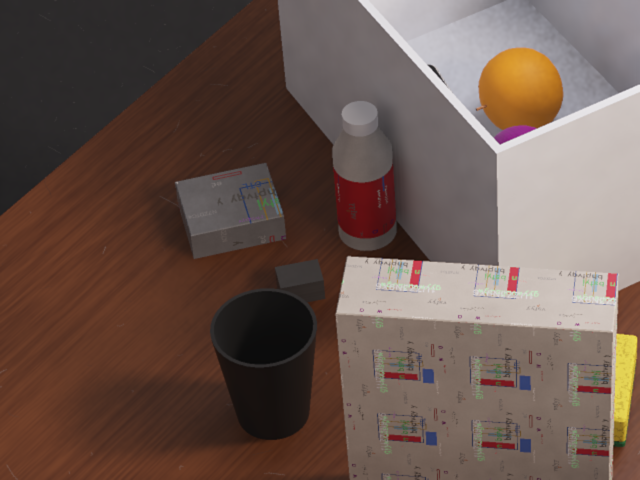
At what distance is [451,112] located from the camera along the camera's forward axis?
199.8cm

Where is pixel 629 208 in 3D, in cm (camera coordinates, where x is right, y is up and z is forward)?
(25.5, 2.6, 207.3)

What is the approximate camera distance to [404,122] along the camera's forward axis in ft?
6.893

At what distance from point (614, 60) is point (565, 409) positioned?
544mm

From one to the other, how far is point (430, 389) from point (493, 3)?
2.163 feet

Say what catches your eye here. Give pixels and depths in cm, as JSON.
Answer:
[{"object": "bottle", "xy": [364, 180], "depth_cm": 212.9}, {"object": "block", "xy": [302, 280], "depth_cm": 213.7}]

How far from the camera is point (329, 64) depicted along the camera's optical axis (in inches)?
87.09

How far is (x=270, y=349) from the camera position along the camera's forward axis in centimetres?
205.8

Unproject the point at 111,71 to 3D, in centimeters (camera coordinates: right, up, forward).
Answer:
(-31.2, 25.2, 377.1)

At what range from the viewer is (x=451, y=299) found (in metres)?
1.800

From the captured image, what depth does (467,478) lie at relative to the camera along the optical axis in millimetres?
1908

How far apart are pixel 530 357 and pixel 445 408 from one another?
89 millimetres

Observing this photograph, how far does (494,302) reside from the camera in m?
1.795

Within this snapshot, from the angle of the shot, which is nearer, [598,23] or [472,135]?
[472,135]

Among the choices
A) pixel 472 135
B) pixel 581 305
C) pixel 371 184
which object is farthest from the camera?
pixel 371 184

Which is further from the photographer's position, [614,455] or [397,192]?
[397,192]

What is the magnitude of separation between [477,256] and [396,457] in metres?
0.236

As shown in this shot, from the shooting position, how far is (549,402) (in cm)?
183.2
